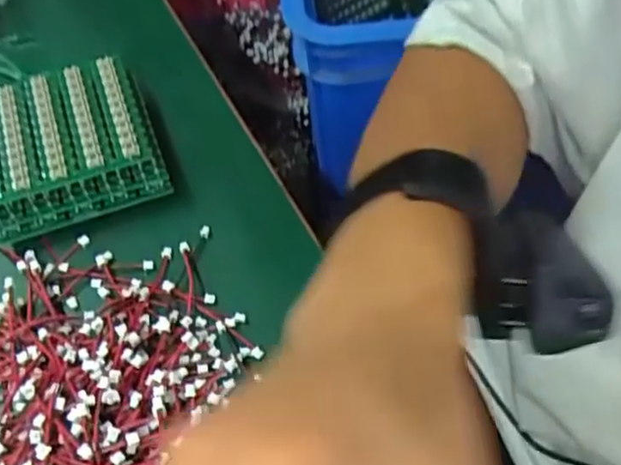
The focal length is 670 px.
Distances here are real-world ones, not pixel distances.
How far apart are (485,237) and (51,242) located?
0.212 meters

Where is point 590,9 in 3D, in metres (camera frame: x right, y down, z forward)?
(0.108, -0.086, 0.268)

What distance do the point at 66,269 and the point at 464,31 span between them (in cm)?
21.4

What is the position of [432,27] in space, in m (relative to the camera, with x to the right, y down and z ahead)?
(0.056, -0.095, 0.317)

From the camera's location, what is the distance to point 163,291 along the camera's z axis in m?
0.308

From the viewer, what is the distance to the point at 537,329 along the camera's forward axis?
0.760 ft

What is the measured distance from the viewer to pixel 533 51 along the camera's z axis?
0.295 metres

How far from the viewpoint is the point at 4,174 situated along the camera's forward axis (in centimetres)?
32.1

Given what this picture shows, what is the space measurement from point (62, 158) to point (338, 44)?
8.92 inches

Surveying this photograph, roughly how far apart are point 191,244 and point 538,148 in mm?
178

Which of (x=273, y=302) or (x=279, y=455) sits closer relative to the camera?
(x=279, y=455)

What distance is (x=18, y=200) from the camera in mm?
319

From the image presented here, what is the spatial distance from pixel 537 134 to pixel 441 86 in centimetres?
5.3

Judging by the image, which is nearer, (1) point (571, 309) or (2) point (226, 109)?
(1) point (571, 309)

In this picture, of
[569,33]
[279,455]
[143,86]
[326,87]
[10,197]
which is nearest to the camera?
[279,455]

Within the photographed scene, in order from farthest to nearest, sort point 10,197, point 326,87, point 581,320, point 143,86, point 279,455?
point 326,87 > point 143,86 > point 10,197 > point 581,320 > point 279,455

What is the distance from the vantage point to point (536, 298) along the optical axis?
232mm

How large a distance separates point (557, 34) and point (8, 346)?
0.269 meters

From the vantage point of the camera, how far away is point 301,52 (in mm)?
503

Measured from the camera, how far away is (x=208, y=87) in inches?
15.26

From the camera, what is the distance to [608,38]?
0.872ft

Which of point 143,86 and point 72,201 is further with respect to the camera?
point 143,86

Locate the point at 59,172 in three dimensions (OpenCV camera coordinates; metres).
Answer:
(-0.121, -0.029, 0.321)
